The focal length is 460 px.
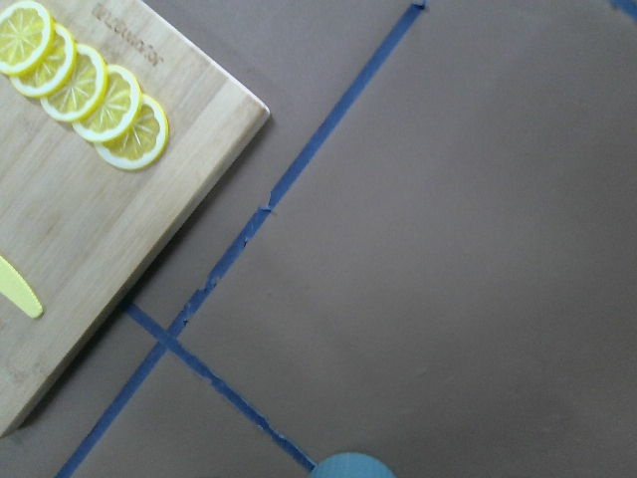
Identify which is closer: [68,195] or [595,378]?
[595,378]

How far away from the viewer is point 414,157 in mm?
337

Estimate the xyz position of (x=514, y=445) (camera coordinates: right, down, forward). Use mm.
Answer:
(139, 148, 328)

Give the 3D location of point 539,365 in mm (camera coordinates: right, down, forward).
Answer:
(156, 91, 326)

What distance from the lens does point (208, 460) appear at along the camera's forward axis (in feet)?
1.160

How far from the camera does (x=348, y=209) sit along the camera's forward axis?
342mm

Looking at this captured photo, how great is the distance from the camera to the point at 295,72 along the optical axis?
1.141 feet

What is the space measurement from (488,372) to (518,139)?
16.8 cm

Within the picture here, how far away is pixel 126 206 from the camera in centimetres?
34.5

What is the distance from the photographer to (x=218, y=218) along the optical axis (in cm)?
35.4

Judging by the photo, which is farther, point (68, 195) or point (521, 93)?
point (68, 195)

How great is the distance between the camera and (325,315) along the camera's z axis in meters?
0.344

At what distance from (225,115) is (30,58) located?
15.4cm

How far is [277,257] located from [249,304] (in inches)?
1.64

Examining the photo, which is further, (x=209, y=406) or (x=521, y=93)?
(x=209, y=406)

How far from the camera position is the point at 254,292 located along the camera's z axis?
1.149ft

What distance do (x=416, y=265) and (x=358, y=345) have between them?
0.073 meters

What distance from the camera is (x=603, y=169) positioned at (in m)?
0.321

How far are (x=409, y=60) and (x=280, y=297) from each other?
0.200 metres

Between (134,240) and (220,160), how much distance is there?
3.46 inches

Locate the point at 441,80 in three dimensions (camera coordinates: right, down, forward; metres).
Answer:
(0.088, -0.114, 0.334)
